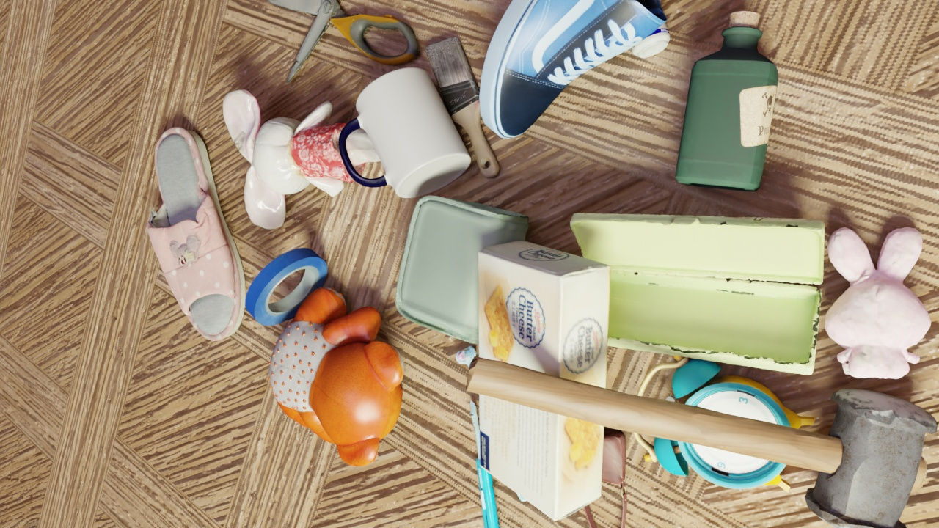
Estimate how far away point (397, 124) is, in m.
0.605
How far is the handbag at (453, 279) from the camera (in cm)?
63.0
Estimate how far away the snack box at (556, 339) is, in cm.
56.2
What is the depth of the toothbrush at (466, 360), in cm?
64.9
